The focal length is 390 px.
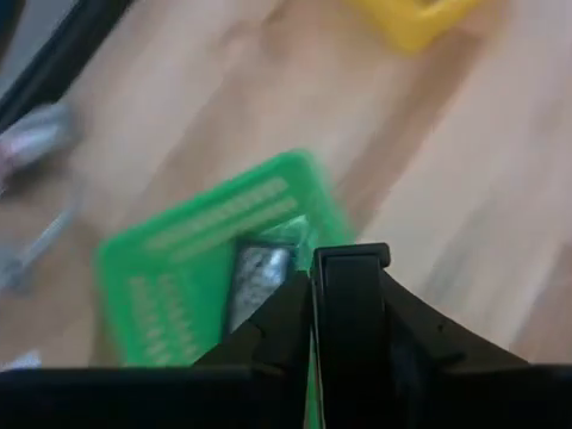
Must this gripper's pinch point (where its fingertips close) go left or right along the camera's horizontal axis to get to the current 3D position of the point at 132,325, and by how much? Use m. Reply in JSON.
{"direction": "left", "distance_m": 0.084}

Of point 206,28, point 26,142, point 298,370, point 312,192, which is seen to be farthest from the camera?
point 206,28

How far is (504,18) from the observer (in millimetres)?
231

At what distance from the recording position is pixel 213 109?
0.831ft

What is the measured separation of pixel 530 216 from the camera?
0.678 ft

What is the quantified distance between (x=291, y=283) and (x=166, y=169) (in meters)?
0.180

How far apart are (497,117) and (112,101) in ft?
0.812

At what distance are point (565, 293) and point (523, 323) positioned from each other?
1.07 inches

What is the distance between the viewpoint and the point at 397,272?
214 mm

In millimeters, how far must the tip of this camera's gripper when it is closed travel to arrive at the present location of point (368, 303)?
26

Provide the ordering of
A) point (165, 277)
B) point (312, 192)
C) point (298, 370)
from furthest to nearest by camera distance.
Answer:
point (165, 277) > point (312, 192) > point (298, 370)

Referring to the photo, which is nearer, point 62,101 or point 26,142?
point 26,142

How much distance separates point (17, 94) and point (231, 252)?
18.5 centimetres

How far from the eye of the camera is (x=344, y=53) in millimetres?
245

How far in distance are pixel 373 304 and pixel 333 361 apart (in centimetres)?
1.5

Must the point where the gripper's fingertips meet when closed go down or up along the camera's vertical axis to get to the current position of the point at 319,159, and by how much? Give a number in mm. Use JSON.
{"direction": "up", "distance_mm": 54}

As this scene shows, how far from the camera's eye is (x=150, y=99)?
263mm

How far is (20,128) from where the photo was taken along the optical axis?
24.3cm

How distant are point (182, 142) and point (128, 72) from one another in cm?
6.9

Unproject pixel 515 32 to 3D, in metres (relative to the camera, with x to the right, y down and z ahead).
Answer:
(0.140, -0.111, 0.228)

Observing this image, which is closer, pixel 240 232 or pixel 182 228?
pixel 182 228

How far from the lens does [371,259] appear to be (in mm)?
86

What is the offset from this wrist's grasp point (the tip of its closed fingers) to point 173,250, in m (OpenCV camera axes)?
(-0.073, -0.001, 0.094)

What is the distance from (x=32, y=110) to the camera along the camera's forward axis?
0.264m

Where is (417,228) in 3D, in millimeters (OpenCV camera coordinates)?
(75, 8, 216)

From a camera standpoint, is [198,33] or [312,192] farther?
[198,33]

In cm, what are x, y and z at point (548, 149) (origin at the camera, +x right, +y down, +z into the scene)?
(14.9, -3.7, 21.1)
